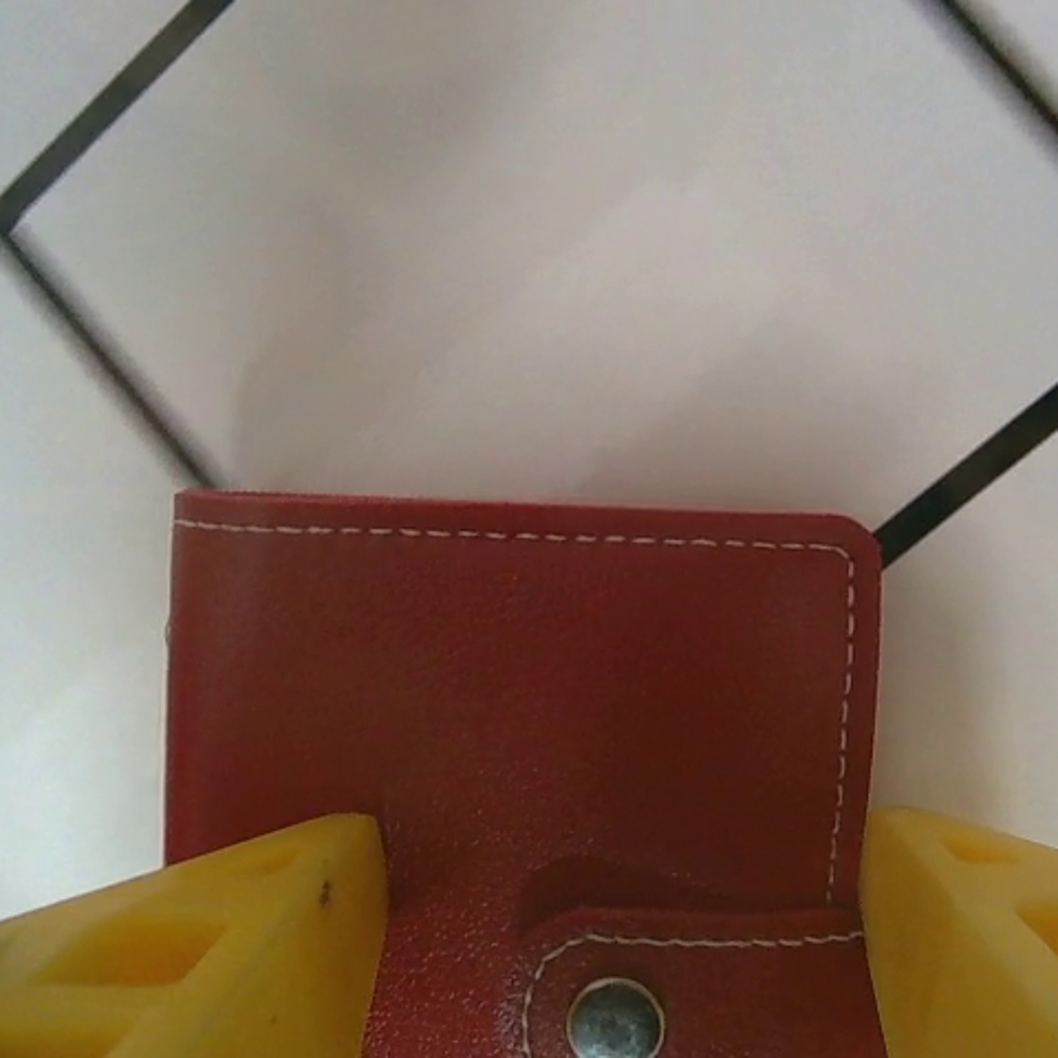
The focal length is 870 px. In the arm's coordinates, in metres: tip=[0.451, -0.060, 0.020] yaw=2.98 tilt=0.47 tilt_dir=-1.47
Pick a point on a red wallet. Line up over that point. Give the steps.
Red wallet: pixel (598, 715)
Going straight down, the gripper lands at: (620, 859)
Error right in the picture ≈ -0.002 m
Error up in the picture ≈ 0.017 m
Picture right, in the arm's axes = (cos(yaw), sin(yaw)) = (cos(2.98), sin(2.98)) = (-0.987, 0.161)
Picture up, in the arm's axes = (-sin(yaw), cos(yaw)) = (-0.161, -0.987)
Move = error right × picture right + error up × picture up = -0.002 × (-0.987, 0.161) + 0.017 × (-0.161, -0.987) = (-0.001, -0.017) m
New position = tip + move = (0.451, -0.060) + (-0.001, -0.017) = (0.450, -0.077) m
Length of the move = √((-0.001)² + (-0.017)²) = 0.017 m
Lined up before the move (within 0.02 m)? 0.017 < 0.02, so yes
